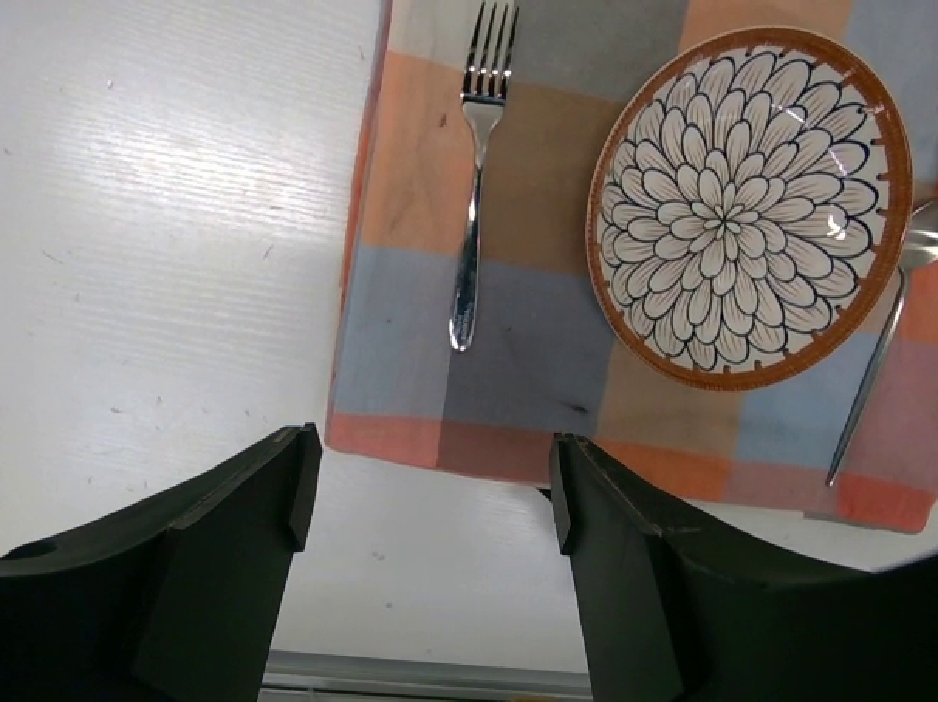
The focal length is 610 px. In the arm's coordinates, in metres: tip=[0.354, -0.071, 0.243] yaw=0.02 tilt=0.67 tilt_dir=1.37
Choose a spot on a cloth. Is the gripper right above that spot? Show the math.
Cloth: pixel (545, 370)
Where the gripper would land: (381, 318)
Gap right in the image ≈ 0.104 m
Gap up in the image ≈ -0.035 m
Image right, in the arm's axes = (cos(yaw), sin(yaw)) = (cos(0.02), sin(0.02)) = (1.000, 0.020)
Image up, in the arm's axes = (-sin(yaw), cos(yaw)) = (-0.020, 1.000)
Move = gap right × image right + gap up × image up = 0.104 × (1.000, 0.020) + (-0.035) × (-0.020, 1.000) = (0.105, -0.033) m
New position = tip + move = (0.354, -0.071) + (0.105, -0.033) = (0.459, -0.104) m
Length of the move = √(0.105² + (-0.033)²) = 0.110 m
Lined up (within 0.02 m)? 0.110 ≥ 0.02, so no
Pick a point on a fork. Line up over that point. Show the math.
Fork: pixel (488, 76)
Where the gripper would land: (381, 318)
Gap right in the image ≈ 0.062 m
Gap up in the image ≈ 0.136 m
Image right, in the arm's axes = (cos(yaw), sin(yaw)) = (cos(0.02), sin(0.02)) = (1.000, 0.020)
Image up, in the arm's axes = (-sin(yaw), cos(yaw)) = (-0.020, 1.000)
Move = gap right × image right + gap up × image up = 0.062 × (1.000, 0.020) + 0.136 × (-0.020, 1.000) = (0.059, 0.137) m
New position = tip + move = (0.354, -0.071) + (0.059, 0.137) = (0.413, 0.066) m
Length of the move = √(0.059² + 0.137²) = 0.149 m
Lined up before moving (within 0.02 m)? 0.149 ≥ 0.02, so no
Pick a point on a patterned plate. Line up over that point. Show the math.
Patterned plate: pixel (753, 194)
Where the gripper would land: (381, 318)
Gap right in the image ≈ 0.231 m
Gap up in the image ≈ 0.076 m
Image right, in the arm's axes = (cos(yaw), sin(yaw)) = (cos(0.02), sin(0.02)) = (1.000, 0.020)
Image up, in the arm's axes = (-sin(yaw), cos(yaw)) = (-0.020, 1.000)
Move = gap right × image right + gap up × image up = 0.231 × (1.000, 0.020) + 0.076 × (-0.020, 1.000) = (0.229, 0.081) m
New position = tip + move = (0.354, -0.071) + (0.229, 0.081) = (0.583, 0.010) m
Length of the move = √(0.229² + 0.081²) = 0.243 m
Lined up before moving (within 0.02 m)? 0.243 ≥ 0.02, so no
